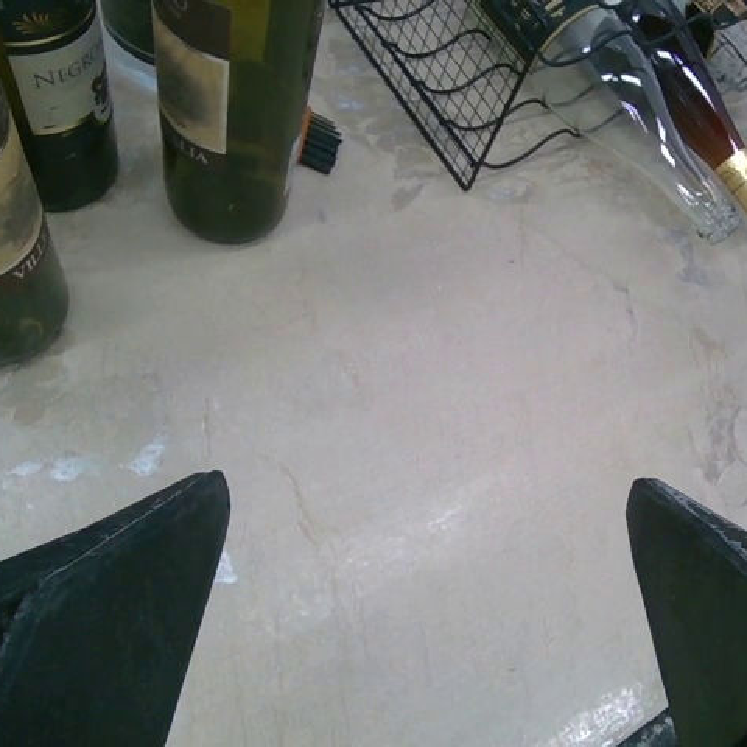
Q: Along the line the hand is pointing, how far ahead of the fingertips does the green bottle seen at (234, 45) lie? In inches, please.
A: roughly 8.4 inches
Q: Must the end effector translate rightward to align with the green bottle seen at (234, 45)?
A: nope
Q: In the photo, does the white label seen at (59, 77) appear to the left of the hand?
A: yep
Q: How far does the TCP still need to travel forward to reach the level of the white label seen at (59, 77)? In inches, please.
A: roughly 9.1 inches
